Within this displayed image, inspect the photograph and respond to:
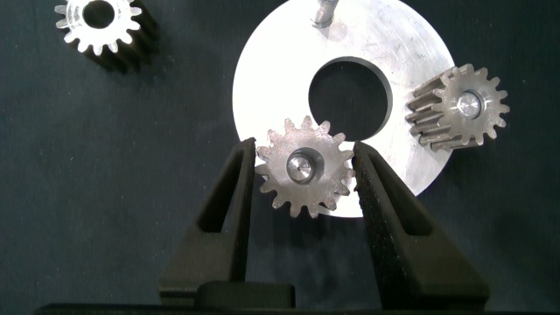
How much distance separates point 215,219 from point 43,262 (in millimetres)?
132

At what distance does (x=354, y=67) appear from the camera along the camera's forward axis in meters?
0.17

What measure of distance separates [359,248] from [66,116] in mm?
183

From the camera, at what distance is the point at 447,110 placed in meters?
0.14

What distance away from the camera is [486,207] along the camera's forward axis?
0.577 ft

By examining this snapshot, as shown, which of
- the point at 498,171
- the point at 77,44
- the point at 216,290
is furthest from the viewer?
the point at 498,171

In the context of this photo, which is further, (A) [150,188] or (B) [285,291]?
(A) [150,188]

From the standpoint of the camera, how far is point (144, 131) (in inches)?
6.31

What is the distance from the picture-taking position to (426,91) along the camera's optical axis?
0.497 ft

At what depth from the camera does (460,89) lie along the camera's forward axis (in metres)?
0.14

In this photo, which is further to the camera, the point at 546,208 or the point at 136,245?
the point at 546,208

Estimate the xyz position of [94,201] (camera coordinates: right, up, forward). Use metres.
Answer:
(-0.103, -0.025, 0.156)

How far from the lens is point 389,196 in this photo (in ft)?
0.32

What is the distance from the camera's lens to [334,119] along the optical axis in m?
0.17

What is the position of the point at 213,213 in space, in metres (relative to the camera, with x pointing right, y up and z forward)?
(-0.020, -0.017, 0.086)

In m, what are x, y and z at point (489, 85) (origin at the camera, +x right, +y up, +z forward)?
(0.109, 0.038, 0.146)

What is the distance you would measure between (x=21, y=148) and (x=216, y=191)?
0.453 feet

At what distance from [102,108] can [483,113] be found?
8.08 inches

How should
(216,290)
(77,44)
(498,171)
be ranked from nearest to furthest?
(216,290)
(77,44)
(498,171)

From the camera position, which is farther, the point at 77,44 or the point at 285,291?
the point at 77,44

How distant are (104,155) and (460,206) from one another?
0.699 feet

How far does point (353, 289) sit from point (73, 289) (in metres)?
0.16

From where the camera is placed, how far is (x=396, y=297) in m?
0.07
